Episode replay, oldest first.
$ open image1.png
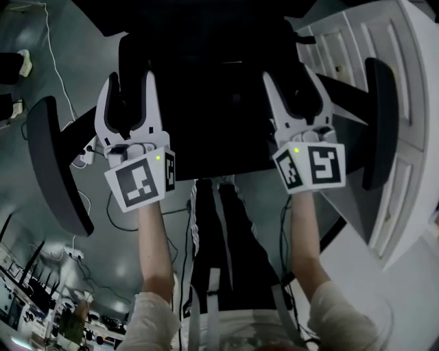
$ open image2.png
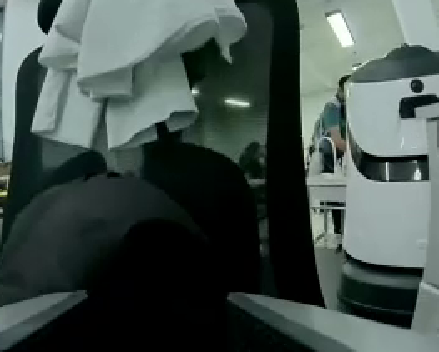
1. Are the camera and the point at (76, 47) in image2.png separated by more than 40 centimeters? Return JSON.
{"answer": false}
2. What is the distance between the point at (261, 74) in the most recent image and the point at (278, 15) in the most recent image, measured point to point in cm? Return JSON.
{"answer_cm": 9.6}
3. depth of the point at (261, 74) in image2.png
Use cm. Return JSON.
{"answer_cm": 30.6}
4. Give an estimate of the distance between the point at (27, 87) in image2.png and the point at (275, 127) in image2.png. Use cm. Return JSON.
{"answer_cm": 43.4}
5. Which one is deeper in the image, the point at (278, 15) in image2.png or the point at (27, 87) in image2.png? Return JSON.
{"answer": "point at (27, 87) in image2.png"}
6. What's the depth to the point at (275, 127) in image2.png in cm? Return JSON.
{"answer_cm": 29.7}
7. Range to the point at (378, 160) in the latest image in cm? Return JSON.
{"answer_cm": 92.2}
